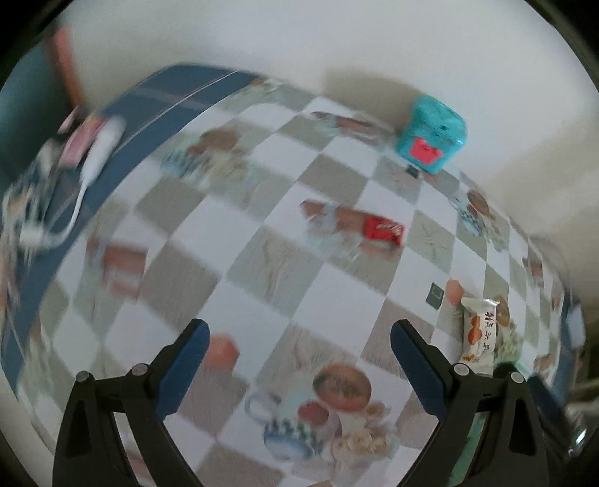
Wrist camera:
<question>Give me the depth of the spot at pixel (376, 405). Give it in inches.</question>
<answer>6.4 inches from the camera.</answer>
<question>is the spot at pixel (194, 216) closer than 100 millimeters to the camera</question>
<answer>No</answer>
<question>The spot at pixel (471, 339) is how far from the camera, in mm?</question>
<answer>I'd estimate 178 millimeters.</answer>
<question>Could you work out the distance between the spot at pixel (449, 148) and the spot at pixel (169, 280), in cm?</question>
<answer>About 35.1 centimeters, straight-line.</answer>
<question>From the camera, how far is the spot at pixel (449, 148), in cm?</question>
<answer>Close to 22.6 centimeters.</answer>
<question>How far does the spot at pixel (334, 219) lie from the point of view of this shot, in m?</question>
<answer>The camera is 0.226 meters from the spot at pixel (334, 219).</answer>
